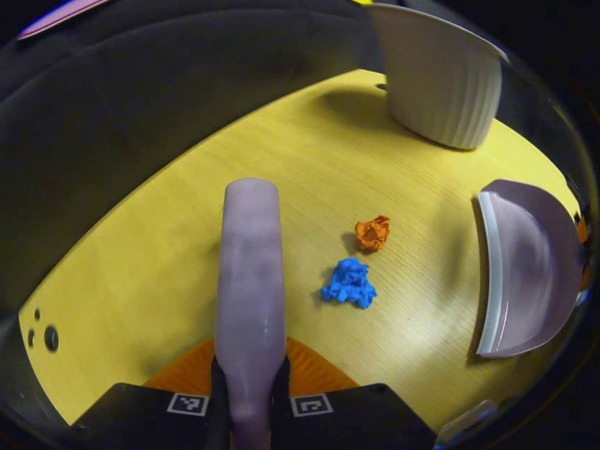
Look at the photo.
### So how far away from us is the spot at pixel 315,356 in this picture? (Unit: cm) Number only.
10.8

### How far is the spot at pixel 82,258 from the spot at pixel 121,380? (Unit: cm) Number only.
20.2

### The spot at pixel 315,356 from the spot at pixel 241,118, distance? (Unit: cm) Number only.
37.5

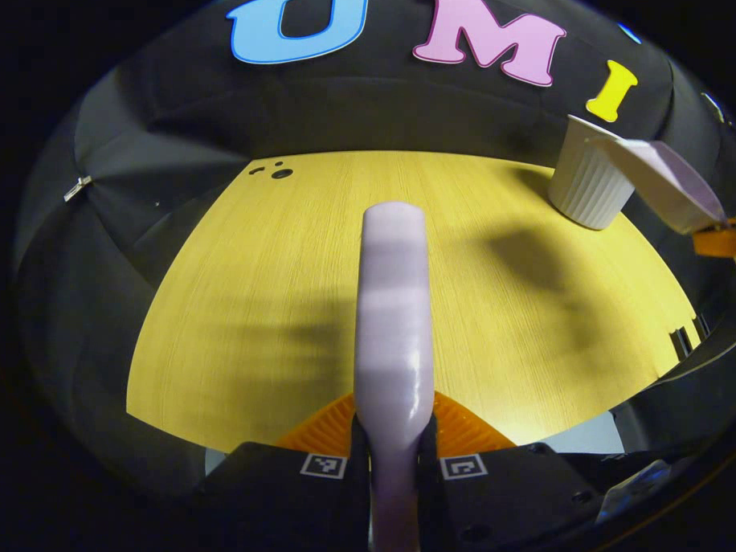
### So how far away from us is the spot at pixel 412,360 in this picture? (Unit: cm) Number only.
10.8

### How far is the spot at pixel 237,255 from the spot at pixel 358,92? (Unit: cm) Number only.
47.5

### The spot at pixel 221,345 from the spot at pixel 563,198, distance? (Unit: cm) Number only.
67.6

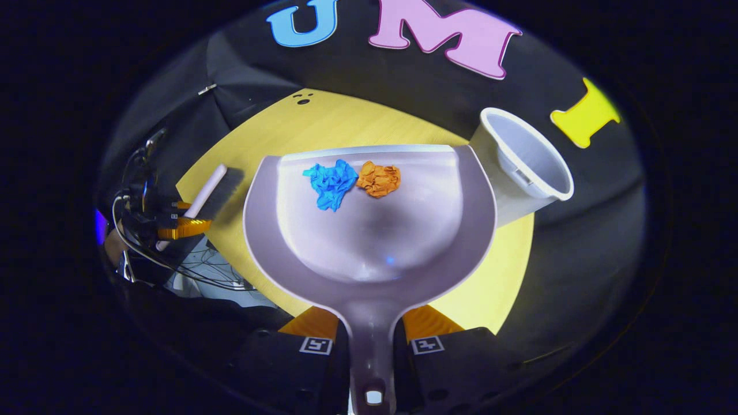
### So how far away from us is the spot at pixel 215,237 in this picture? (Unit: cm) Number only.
29.9

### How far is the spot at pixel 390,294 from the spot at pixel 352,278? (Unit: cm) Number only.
3.5

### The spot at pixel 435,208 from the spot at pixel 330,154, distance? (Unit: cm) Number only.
11.0

